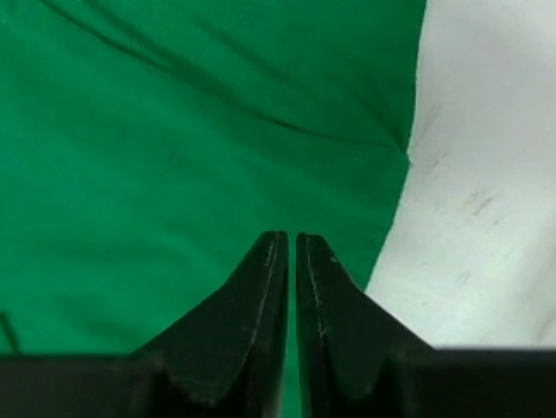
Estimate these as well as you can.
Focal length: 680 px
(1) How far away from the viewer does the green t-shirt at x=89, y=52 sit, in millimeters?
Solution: 171 mm.
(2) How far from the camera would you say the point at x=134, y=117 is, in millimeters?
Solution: 182 mm.
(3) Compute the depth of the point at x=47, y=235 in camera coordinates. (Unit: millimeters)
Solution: 198 mm.
